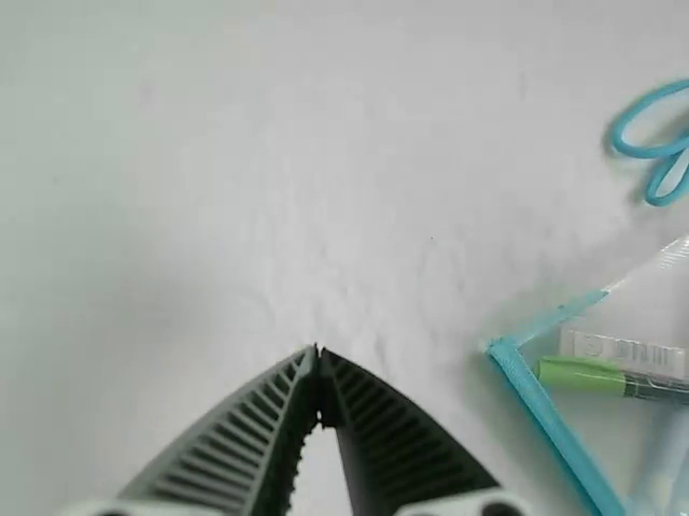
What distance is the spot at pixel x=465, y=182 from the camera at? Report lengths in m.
It's roughly 0.281 m from the lens.

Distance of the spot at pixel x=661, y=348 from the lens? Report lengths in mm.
I'd estimate 244 mm.

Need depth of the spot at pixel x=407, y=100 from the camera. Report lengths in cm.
Roughly 29.6 cm.

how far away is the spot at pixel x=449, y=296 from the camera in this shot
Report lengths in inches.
10.6 in from the camera.

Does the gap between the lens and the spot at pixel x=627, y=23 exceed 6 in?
Yes.

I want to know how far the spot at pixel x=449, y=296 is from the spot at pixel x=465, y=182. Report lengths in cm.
Roughly 6.7 cm.

